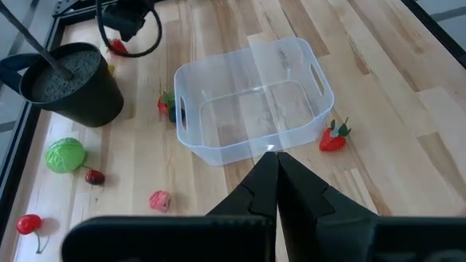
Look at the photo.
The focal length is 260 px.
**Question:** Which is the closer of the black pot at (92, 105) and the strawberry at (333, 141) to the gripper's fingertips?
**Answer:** strawberry

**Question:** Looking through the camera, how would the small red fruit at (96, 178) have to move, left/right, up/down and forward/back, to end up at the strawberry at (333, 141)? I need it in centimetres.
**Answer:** 32.9 right, then 5.4 up, then 1.8 back

